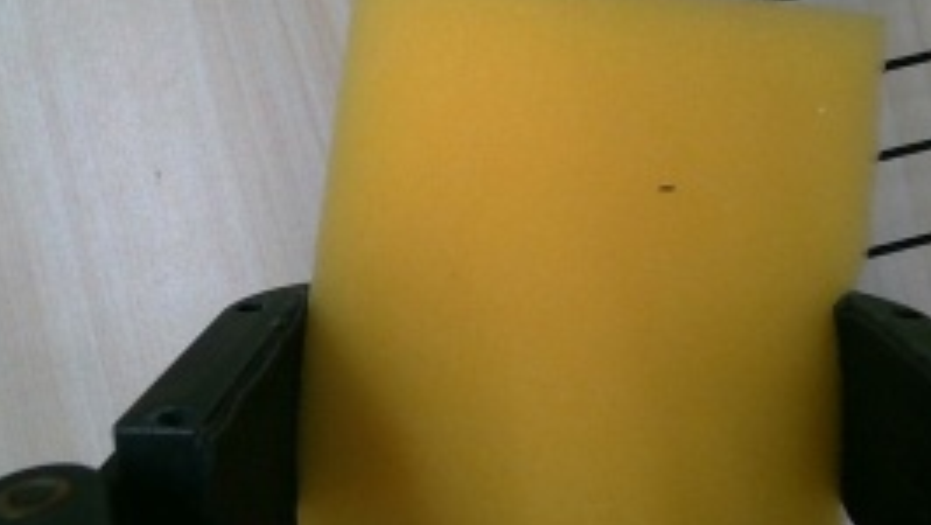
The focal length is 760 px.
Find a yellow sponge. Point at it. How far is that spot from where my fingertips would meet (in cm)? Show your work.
Where the fingertips would meet: pixel (548, 320), depth ≈ 11.2 cm
Yellow sponge: pixel (596, 222), depth ≈ 7.9 cm
Forward = object depth − fingertip depth = 7.9 − 11.2 = -3.3 cm
Right of the fingertips ≈ 0.2 cm
Down from the fingertips ≈ -1.2 cm
Straight-line distance = √(forward² + right² + down²) = √((-3.3)² + 0.2² + (-1.2)²) = 3.5 cm
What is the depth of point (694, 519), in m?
0.08
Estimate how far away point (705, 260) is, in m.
0.08
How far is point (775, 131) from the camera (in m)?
0.08
